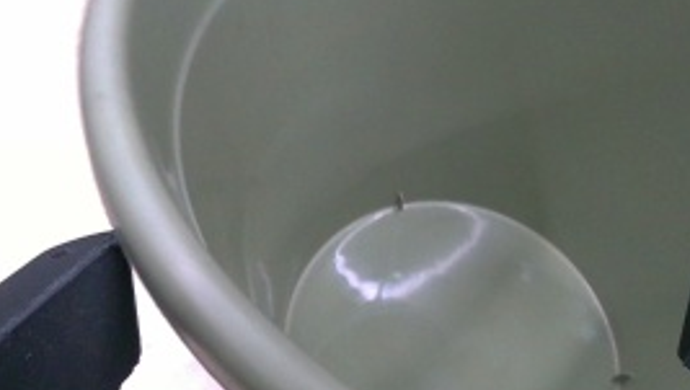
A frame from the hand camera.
Check which of point (42, 122) and the bin near (458, 96) is farther from the camera.
Options: point (42, 122) | the bin near (458, 96)
-> point (42, 122)
How far into the scene is point (549, 9), counting from the camera?
Options: 18.8 cm | 9.1 cm
-> 18.8 cm
Estimate depth: point (50, 47).
Options: 77.8 cm | 19.9 cm | 153.7 cm | 39.3 cm
-> 39.3 cm
From where this photo was taken, how far away is point (29, 127)?
Options: 19.9 cm | 35.0 cm | 61.7 cm
-> 35.0 cm
From where this photo was taken, how far away is point (621, 109)?
Options: 31.4 cm | 19.1 cm | 11.6 cm
-> 19.1 cm
How far is point (21, 158) away from the bin near (458, 96)?
Options: 37.9 cm | 53.6 cm | 26.8 cm | 19.0 cm
-> 26.8 cm
Estimate the camera's range to point (580, 195).
Options: 10.2 cm | 5.2 cm | 20.2 cm
-> 20.2 cm
I need the actual distance from point (549, 9) to point (29, 127), not the on-screen one.
Options: 7.8 cm | 30.9 cm | 61.7 cm | 15.5 cm
-> 30.9 cm
